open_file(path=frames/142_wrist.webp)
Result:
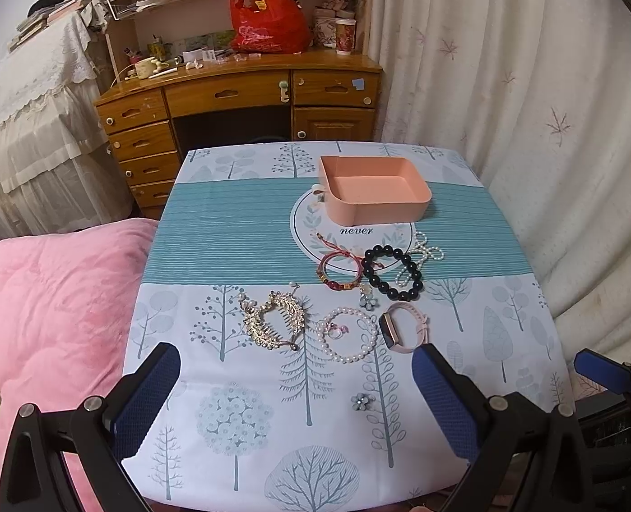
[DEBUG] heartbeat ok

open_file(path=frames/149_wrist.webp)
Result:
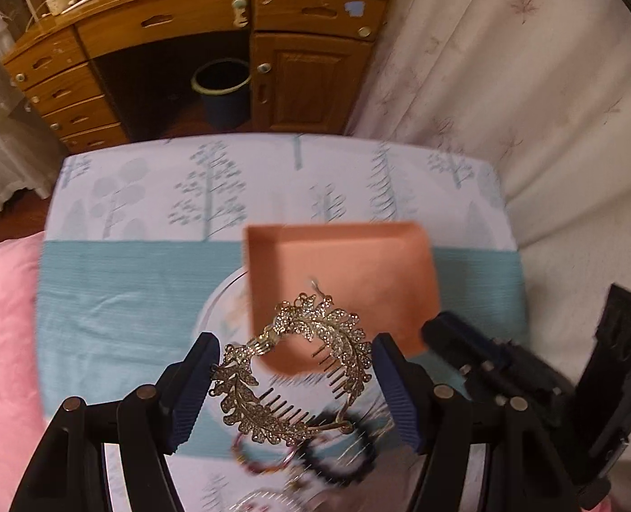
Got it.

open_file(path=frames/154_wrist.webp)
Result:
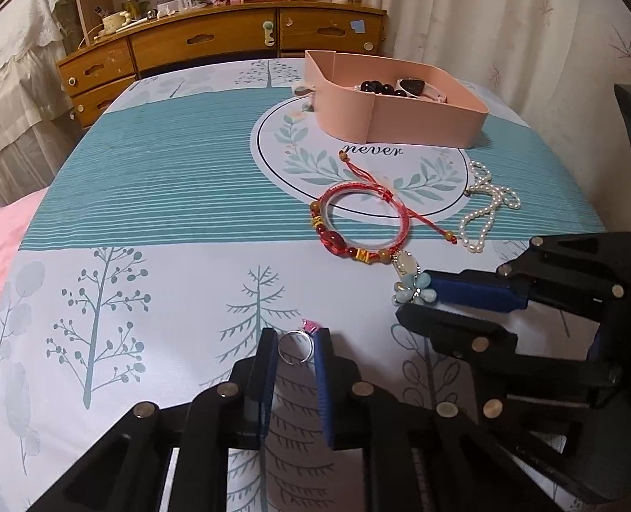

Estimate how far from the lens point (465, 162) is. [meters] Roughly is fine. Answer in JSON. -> {"result_m": 0.23}
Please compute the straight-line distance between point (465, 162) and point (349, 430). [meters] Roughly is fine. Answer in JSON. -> {"result_m": 0.25}
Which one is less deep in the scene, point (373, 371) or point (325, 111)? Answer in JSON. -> {"result": "point (373, 371)"}
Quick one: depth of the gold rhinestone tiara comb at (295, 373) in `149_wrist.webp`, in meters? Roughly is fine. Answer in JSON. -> {"result_m": 0.26}
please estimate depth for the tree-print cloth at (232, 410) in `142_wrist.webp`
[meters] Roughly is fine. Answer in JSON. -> {"result_m": 0.29}
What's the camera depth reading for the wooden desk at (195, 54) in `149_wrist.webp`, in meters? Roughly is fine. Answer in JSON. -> {"result_m": 0.83}
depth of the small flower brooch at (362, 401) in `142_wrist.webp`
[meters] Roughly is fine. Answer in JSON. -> {"result_m": 0.30}
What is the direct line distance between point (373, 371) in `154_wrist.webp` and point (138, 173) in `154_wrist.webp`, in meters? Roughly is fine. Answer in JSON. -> {"result_m": 0.24}
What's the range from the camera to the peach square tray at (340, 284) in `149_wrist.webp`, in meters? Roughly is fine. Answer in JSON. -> {"result_m": 0.29}
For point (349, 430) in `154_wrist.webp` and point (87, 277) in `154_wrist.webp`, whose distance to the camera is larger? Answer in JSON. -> {"result": "point (87, 277) in `154_wrist.webp`"}
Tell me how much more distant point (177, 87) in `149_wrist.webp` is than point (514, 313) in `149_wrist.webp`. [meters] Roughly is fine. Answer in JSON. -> {"result_m": 0.75}
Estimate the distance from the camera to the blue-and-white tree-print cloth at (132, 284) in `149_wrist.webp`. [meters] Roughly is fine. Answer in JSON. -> {"result_m": 0.25}
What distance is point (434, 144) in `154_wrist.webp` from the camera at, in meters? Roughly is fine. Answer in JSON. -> {"result_m": 0.23}
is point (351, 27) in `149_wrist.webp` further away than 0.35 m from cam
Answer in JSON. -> {"result": true}
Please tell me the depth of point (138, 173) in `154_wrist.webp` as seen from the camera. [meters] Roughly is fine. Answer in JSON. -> {"result_m": 0.20}
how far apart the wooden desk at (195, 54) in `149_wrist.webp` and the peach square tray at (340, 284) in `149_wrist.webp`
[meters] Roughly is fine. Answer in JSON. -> {"result_m": 1.13}
